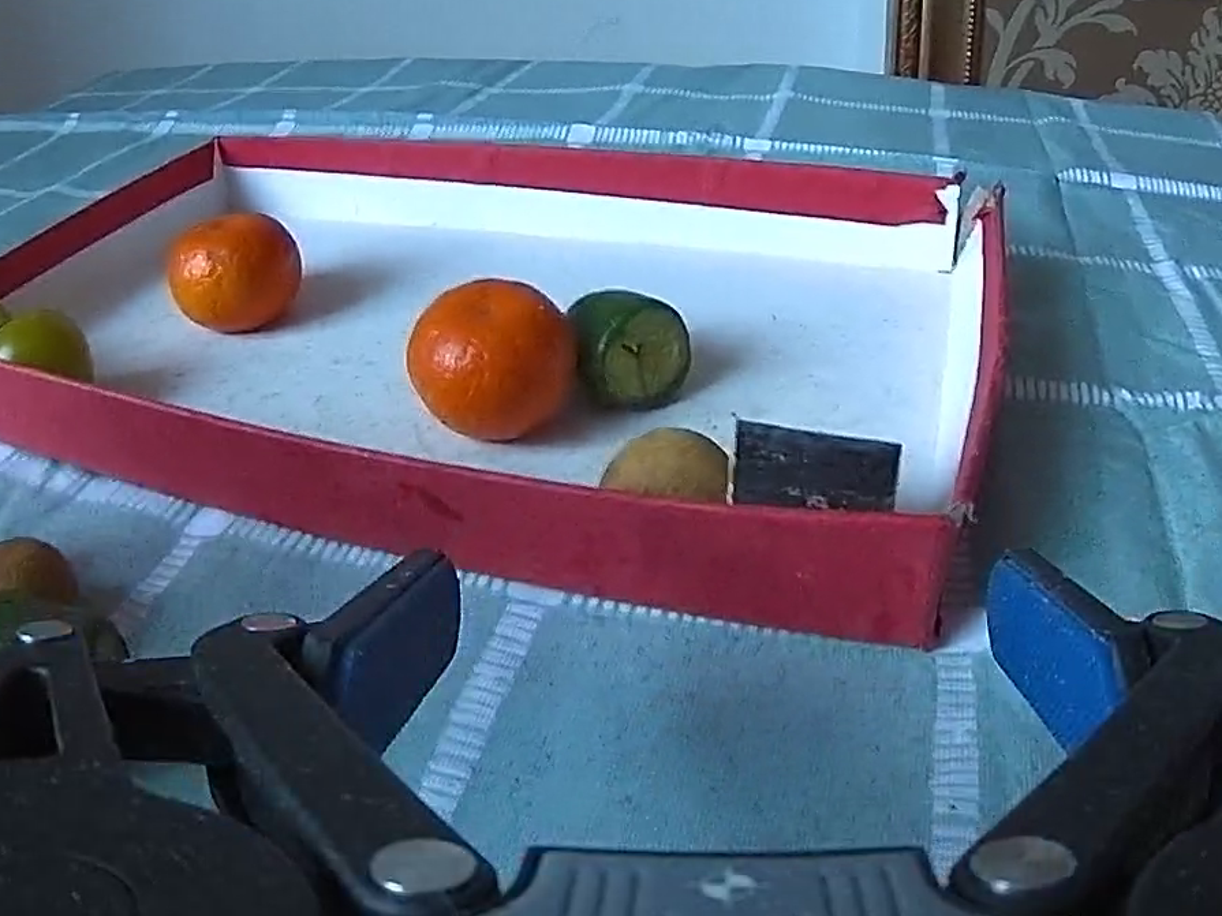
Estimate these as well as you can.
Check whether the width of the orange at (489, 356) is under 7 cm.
yes
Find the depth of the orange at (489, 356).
25.1 cm
